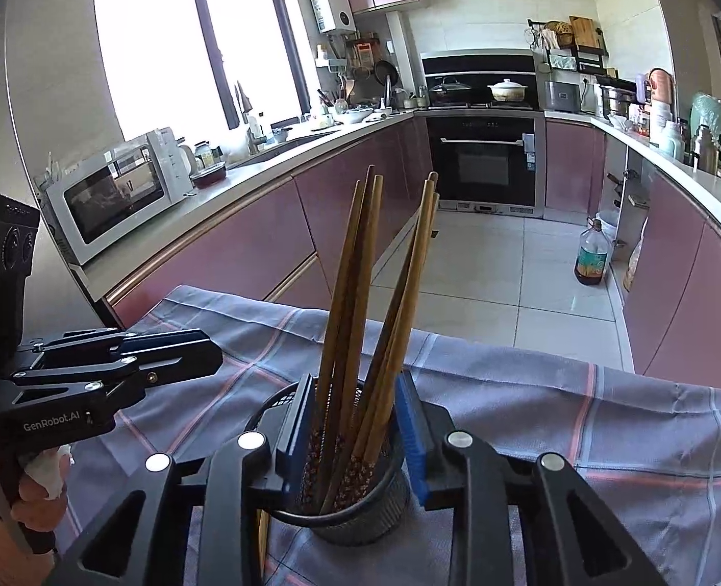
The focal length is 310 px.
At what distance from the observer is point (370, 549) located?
16.1 centimetres

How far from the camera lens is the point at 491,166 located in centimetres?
191.7

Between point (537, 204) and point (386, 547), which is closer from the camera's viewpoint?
point (386, 547)

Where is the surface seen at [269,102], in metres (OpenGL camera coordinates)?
(-0.590, 1.265, -1.737)

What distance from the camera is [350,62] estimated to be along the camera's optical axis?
79.06 inches

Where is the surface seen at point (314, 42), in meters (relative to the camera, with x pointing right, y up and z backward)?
(-0.318, 1.801, -1.697)

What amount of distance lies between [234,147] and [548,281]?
171.1 cm

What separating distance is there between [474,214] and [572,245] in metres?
0.776

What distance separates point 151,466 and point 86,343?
124mm

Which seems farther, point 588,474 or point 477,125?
point 477,125

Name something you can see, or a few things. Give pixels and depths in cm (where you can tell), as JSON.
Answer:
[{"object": "microwave", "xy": [117, 197], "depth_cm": 63.3}, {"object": "black mesh utensil cup", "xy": [352, 509]}]

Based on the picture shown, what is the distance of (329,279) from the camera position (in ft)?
4.273

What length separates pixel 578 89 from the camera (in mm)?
1352

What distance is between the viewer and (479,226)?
6.575ft

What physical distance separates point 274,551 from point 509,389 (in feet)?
0.748

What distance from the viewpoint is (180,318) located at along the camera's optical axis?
0.427 m

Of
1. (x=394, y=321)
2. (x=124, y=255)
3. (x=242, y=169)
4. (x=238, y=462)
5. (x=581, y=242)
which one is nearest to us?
(x=238, y=462)

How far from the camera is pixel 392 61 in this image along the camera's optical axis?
7.014ft
